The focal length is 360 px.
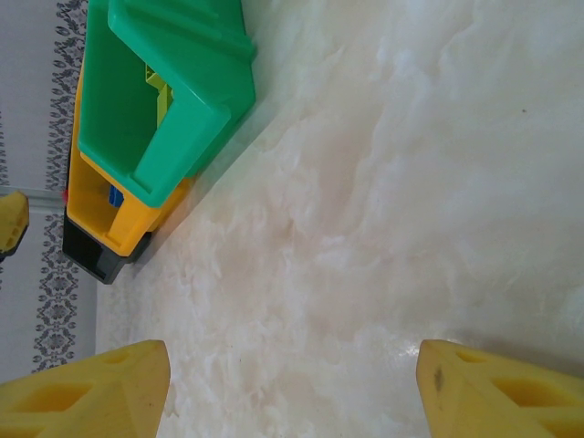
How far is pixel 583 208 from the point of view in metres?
0.077

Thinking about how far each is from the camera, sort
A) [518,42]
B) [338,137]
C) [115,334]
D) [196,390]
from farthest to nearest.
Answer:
[115,334] → [196,390] → [338,137] → [518,42]

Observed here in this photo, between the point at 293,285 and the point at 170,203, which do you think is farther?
the point at 170,203

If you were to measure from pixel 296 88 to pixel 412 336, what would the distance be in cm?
12.4

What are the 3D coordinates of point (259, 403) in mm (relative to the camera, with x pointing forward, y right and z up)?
(183, -17, -93)

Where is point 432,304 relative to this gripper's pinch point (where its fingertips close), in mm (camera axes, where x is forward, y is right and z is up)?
(12, 41, 11)

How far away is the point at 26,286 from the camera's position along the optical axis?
2.397 feet

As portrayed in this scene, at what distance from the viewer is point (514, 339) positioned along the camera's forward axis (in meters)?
0.087

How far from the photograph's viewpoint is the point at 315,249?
0.505ft

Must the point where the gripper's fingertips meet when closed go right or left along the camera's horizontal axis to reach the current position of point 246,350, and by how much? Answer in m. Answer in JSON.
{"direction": "left", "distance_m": 0.026}

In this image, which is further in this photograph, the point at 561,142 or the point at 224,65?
the point at 224,65

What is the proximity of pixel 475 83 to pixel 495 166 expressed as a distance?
25 mm

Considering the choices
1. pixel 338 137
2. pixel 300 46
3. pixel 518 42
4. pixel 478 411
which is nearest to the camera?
pixel 478 411

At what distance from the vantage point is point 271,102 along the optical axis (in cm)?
19.4

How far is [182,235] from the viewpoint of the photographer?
30.5 centimetres

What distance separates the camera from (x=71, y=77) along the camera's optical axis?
0.500m

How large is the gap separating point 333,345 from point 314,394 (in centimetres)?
2.5

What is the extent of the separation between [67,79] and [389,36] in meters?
0.533

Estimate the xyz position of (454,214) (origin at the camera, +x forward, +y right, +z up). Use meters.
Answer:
(0.102, 0.046, 0.002)

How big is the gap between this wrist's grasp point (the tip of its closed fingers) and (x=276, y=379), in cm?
8.9

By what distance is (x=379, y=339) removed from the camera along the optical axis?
12.2 cm

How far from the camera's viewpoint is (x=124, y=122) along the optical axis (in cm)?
26.6

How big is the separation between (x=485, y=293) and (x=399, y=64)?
8.0cm

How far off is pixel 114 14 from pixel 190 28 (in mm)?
36

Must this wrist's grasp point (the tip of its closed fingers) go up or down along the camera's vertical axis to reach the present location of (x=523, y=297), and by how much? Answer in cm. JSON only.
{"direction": "up", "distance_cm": 1.7}

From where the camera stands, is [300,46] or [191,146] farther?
[191,146]

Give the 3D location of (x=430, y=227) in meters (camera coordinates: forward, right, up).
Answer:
(0.108, 0.042, -0.001)
